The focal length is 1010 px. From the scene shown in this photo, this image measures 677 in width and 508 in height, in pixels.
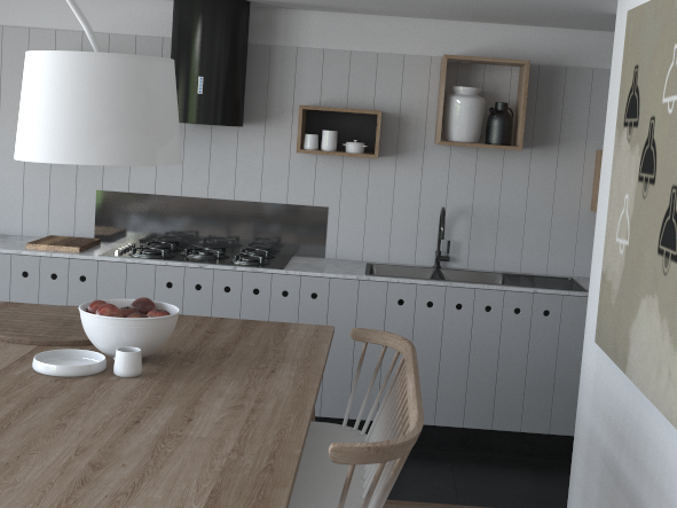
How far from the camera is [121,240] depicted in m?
5.91

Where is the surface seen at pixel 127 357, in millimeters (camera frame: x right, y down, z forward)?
(-622, 304, 3018)

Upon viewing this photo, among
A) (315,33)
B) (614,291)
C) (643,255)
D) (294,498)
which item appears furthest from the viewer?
(315,33)

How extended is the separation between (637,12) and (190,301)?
2839 mm

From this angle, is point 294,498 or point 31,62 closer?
point 31,62

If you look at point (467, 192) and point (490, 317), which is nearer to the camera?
point (490, 317)

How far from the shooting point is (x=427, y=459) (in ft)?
17.1

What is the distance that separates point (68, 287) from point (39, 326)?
1880mm

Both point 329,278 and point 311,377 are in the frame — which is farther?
point 329,278

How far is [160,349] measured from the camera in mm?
3416

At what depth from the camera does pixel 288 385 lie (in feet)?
10.0

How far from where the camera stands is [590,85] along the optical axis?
18.6 ft

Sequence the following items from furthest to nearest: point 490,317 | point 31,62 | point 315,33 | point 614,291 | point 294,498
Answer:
point 315,33 > point 490,317 > point 614,291 > point 294,498 > point 31,62

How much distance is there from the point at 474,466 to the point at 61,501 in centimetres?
336

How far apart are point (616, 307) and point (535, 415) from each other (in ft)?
6.58

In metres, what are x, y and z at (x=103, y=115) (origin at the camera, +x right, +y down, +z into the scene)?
(-0.60, -0.36, 2.61)

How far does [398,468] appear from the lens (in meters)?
2.48

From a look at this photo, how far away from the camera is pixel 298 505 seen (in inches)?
114

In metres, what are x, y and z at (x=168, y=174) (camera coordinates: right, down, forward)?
(-0.98, -0.46, 5.85)

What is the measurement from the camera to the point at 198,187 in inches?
230

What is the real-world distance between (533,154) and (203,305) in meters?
2.04

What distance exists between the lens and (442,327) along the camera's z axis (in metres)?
5.87

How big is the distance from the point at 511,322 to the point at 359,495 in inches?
97.0
